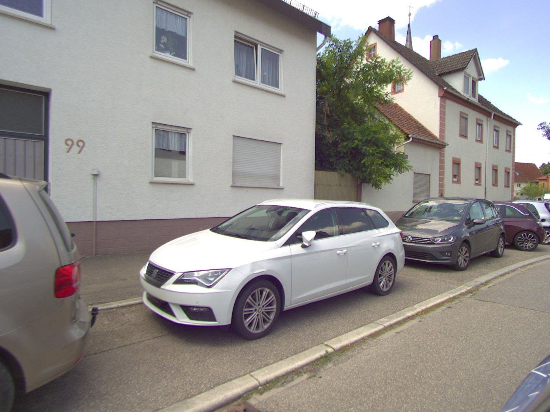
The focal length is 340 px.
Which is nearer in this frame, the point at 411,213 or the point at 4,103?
the point at 4,103

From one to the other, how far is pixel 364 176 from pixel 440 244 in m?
6.52

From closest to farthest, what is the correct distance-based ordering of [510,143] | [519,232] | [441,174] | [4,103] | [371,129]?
[4,103]
[519,232]
[371,129]
[441,174]
[510,143]

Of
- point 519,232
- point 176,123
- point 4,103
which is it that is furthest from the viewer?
point 519,232

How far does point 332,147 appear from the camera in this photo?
14.0 m

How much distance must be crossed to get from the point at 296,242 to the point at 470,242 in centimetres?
528

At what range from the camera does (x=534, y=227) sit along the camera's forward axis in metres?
10.6

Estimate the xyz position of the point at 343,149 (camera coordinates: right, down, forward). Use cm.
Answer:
(270, -214, 1345)

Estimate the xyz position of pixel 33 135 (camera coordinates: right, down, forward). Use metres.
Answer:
(-4.93, -1.39, 6.84)

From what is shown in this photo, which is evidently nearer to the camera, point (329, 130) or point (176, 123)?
point (176, 123)

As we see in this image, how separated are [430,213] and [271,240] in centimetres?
718

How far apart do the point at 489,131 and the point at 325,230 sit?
2292 cm

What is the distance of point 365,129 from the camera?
13041 mm

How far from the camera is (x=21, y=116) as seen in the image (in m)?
6.68

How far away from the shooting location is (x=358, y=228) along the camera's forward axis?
5.01 m

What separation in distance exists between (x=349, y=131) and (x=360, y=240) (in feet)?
32.7

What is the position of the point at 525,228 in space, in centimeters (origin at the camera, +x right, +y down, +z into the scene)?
(777, 68, 1076)

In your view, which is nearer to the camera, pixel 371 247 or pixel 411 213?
pixel 371 247

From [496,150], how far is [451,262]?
2075cm

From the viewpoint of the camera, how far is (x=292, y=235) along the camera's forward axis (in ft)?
13.5

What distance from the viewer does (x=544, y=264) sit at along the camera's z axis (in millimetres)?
8307

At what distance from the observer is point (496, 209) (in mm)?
9200

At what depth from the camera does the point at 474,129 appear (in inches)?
840
